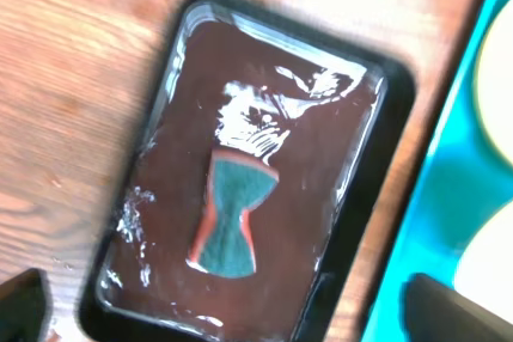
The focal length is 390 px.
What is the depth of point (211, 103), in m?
0.310
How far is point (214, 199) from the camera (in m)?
0.318
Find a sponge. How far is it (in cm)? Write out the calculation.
Pixel: (242, 182)
Edge pixels: (218, 275), (247, 156)
Size in pixels = sqrt((247 - 218)^2 + (275 - 156)^2) = 122 px
Actual size ≈ 10.3 cm
Depth = focal length * actual size / size in pixels = 390 * 10.3 / 122 = 32.9 cm
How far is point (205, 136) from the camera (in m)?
0.313
